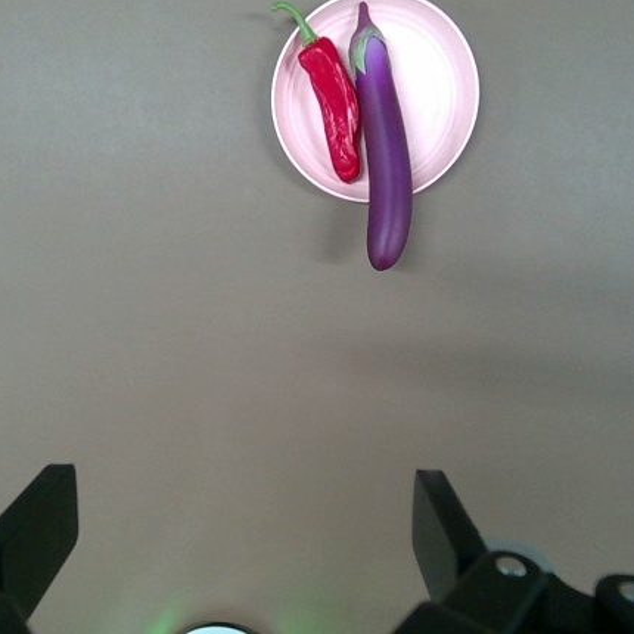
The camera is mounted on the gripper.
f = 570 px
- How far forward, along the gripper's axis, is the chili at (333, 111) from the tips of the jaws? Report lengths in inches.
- About 15.5 inches.
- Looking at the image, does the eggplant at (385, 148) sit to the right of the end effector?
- Yes.
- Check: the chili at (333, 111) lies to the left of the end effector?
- No.
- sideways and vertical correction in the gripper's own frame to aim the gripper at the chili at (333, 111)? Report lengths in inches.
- The gripper should go 2.3 inches right and 7.6 inches up.
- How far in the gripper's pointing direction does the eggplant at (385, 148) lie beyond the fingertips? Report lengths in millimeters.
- Roughly 372 millimeters ahead of the tips.
